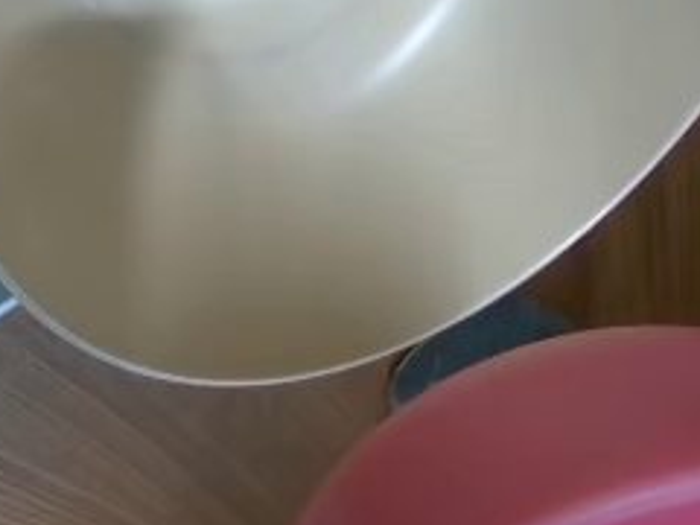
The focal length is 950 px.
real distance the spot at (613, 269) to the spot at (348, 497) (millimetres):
416
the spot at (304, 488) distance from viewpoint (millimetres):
458
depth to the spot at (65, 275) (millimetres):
154
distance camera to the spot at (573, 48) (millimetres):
217
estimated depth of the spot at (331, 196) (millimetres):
220
